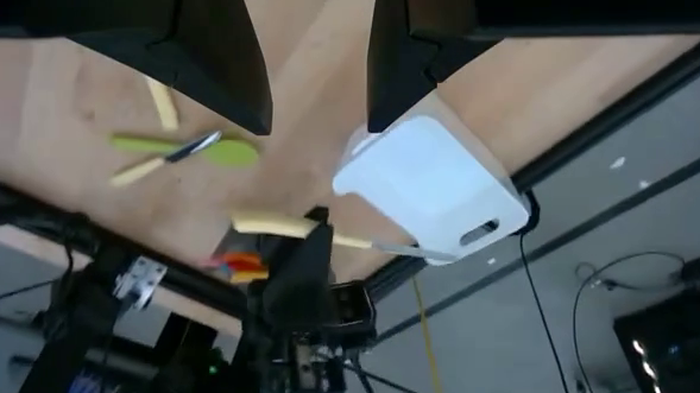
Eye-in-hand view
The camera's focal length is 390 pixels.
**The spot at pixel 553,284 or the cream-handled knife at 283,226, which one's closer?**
The cream-handled knife at 283,226.

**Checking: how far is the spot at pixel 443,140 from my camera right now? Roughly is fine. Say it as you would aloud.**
Forty-five centimetres.

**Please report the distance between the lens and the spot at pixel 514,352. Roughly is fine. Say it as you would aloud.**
Two hundred fifty-seven centimetres.

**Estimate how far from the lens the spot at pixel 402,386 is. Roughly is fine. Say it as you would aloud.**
Three hundred eleven centimetres.

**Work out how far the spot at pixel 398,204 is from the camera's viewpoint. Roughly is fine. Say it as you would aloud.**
Forty-eight centimetres.

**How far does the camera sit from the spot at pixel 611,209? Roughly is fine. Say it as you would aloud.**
One hundred sixty-five centimetres.

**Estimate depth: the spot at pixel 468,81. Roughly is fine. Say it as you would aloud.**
Forty-one centimetres.

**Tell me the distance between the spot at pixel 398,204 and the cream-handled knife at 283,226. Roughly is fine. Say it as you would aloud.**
Twenty-three centimetres.

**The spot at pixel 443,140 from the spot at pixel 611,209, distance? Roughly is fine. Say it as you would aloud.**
One hundred fifty-eight centimetres.

